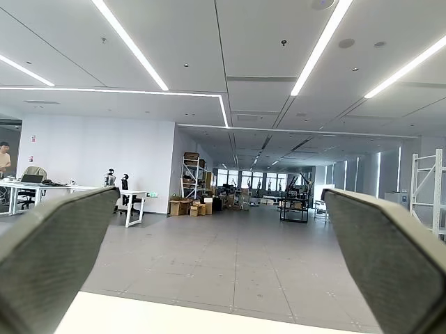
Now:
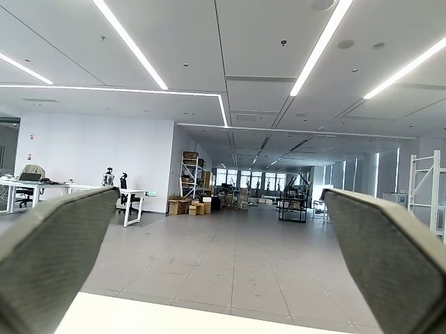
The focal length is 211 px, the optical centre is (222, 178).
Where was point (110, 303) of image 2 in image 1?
[112, 303]
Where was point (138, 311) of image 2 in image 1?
[140, 310]
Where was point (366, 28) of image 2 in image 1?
[366, 27]
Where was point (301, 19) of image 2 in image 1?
[301, 18]
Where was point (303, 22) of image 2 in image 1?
[303, 22]
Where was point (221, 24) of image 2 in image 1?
[221, 24]
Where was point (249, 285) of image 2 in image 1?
[251, 285]
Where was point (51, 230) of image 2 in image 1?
on the gripper
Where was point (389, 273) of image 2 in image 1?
on the gripper
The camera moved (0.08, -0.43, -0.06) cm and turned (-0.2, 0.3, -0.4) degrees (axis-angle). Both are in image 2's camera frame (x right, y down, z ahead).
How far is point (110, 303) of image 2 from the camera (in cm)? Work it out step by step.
Same point in image 1: (112, 303)
Lens distortion: small
Without the rotation = (112, 303) rotated by (0.2, -0.3, 0.4) degrees = (110, 302)
Disparity in y = 302 - 303 = -1 px, too small to triangulate
Estimated depth ≈ 45.9 cm
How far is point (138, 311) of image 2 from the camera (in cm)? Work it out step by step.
Same point in image 1: (140, 310)
Lens distortion: small
Without the rotation = (140, 310) rotated by (0.2, -0.3, 0.4) degrees = (138, 309)
Disparity in y = 309 - 311 = -2 px, too small to triangulate
Estimated depth ≈ 44.0 cm
